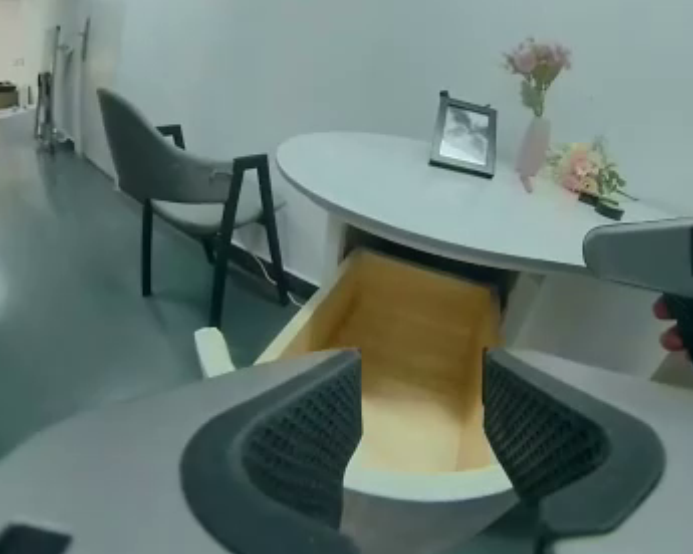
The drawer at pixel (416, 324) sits 49.2 cm from the camera.
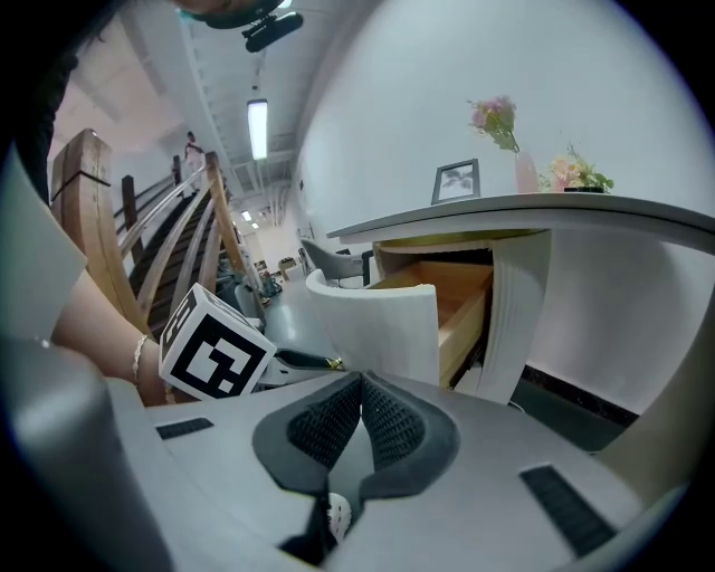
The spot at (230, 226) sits 189.2 cm from the camera.
